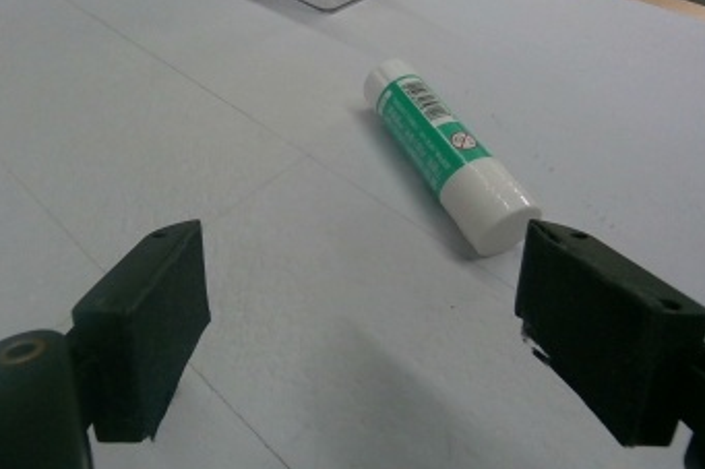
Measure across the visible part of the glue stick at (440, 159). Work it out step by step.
Real span ≈ 2.3 cm
Endpoints: (422, 174), (472, 135)
Span in the image = sqrt((472 - 422)^2 + (174 - 135)^2) = 63 px
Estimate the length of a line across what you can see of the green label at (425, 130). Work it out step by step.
Real span ≈ 2.2 cm
Endpoints: (403, 147), (449, 112)
Span in the image = sqrt((449 - 403)^2 + (147 - 112)^2) = 58 px
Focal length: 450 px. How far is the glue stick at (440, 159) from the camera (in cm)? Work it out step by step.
Distance = focal length * real span / span in the image = 450 * 2.3 / 63 = 16.4 cm
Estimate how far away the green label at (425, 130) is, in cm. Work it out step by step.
Distance = focal length * real span / span in the image = 450 * 2.2 / 58 = 17.1 cm
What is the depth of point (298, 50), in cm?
25.0
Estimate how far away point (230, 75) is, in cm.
23.0
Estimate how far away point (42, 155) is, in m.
0.18
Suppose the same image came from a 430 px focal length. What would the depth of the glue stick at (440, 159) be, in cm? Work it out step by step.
Distance = focal length * real span / span in the image = 430 * 2.3 / 63 = 15.7 cm
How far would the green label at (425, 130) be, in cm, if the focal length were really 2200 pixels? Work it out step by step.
Distance = focal length * real span / span in the image = 2200 * 2.2 / 58 = 83.4 cm
